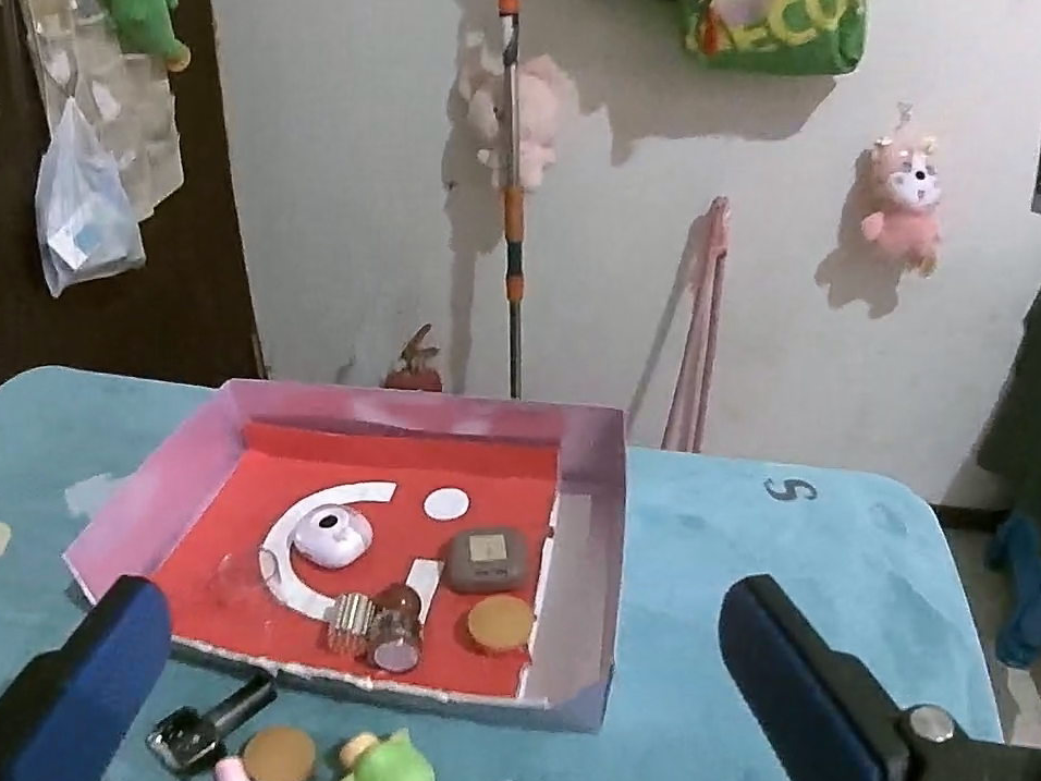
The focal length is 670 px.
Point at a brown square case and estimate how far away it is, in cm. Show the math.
Location: (488, 561)
Opposite edges: (443, 560), (526, 560)
Size in the image = 526 - 443 = 83 px
Physical size ≈ 5.1 cm
Distance = focal length * physical size / size in the image = 670 * 5.1 / 83 = 41.2 cm
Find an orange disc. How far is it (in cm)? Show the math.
Location: (499, 626)
Opposite edges: (464, 624), (533, 624)
Size in the image = 533 - 464 = 69 px
Physical size ≈ 3.9 cm
Distance = focal length * physical size / size in the image = 670 * 3.9 / 69 = 37.9 cm
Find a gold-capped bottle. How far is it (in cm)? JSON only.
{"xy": [384, 624], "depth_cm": 35.3}
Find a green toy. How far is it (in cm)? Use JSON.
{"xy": [388, 773], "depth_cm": 26.9}
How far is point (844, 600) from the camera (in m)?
0.363
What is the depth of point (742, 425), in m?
1.355
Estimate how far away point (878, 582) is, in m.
0.371
